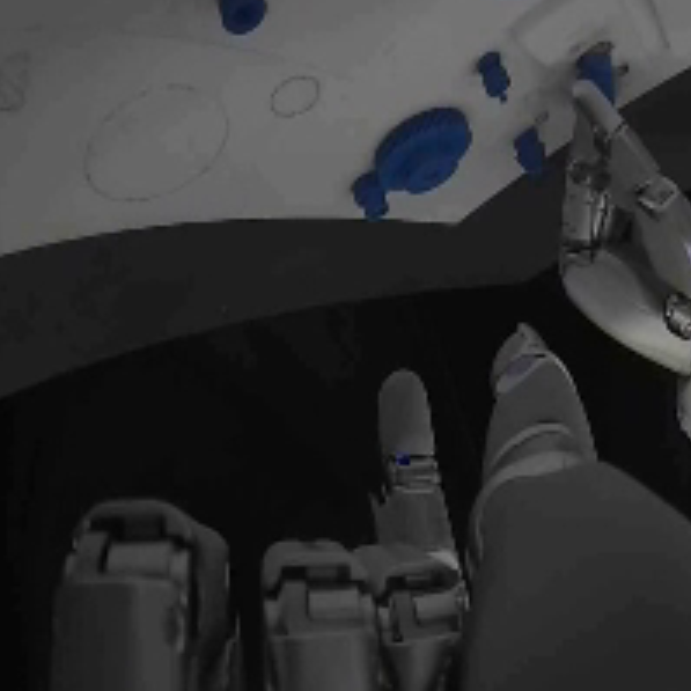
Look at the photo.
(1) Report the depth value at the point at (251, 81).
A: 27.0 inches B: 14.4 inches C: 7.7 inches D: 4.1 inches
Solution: C: 7.7 inches
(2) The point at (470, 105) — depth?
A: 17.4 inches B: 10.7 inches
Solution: B: 10.7 inches
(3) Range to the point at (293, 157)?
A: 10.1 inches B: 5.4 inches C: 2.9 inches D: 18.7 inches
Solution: A: 10.1 inches
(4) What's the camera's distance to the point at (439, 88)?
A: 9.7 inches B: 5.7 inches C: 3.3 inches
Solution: A: 9.7 inches
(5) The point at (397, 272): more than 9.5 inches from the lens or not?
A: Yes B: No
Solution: A: Yes
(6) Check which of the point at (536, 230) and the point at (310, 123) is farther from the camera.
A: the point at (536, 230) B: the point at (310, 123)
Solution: A: the point at (536, 230)
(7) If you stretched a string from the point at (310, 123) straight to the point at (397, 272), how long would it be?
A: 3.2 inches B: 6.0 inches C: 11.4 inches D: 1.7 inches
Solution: C: 11.4 inches
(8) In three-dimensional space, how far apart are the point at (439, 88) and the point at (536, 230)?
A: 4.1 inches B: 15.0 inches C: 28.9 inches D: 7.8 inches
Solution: B: 15.0 inches
